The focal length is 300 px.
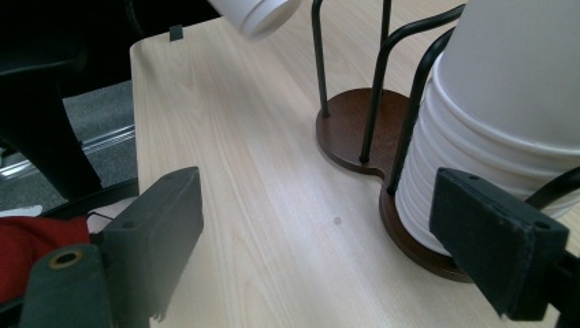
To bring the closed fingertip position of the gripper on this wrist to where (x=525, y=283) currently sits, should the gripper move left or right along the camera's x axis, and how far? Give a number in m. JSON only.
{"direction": "right", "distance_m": 0.043}

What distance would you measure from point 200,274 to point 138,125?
0.201 meters

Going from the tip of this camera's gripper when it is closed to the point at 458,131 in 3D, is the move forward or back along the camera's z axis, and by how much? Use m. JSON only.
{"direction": "forward", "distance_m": 0.019}

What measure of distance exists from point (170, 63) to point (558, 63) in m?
0.418

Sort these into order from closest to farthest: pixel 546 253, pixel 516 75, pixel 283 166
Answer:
pixel 546 253 < pixel 516 75 < pixel 283 166

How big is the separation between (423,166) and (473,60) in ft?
0.217

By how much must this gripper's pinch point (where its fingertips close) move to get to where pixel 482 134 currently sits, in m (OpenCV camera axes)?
(0.071, -0.018, 0.009)

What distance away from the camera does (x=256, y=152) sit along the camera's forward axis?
0.290 m

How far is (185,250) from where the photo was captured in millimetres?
85

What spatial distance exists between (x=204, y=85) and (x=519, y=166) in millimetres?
334

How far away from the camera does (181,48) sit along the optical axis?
43.4 centimetres

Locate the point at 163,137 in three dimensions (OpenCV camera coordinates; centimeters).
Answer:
(-13.5, -2.8, 31.9)

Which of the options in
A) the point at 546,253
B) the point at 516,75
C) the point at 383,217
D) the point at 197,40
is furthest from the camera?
the point at 197,40

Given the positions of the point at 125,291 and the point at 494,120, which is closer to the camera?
the point at 125,291

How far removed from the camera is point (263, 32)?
0.829ft

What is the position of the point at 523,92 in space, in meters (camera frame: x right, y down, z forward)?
(0.082, -0.025, 0.104)

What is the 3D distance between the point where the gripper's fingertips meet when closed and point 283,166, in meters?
0.164

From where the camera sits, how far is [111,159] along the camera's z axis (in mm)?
1232

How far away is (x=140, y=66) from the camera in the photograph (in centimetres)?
41.6

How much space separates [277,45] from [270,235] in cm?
28.0

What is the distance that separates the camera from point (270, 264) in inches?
8.64

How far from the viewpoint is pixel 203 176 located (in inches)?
10.95

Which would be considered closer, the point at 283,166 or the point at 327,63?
the point at 283,166

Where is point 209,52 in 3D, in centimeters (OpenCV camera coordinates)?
(-11.1, -15.6, 41.6)

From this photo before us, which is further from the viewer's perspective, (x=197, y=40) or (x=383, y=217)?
(x=197, y=40)

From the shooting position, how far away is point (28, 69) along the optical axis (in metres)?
0.328

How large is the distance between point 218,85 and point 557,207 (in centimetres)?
33.3
